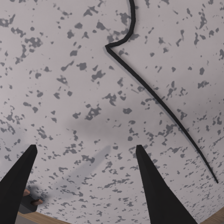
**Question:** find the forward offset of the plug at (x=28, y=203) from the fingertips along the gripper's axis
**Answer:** 0.011 meters

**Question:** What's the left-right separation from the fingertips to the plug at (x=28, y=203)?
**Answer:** left 0.080 meters

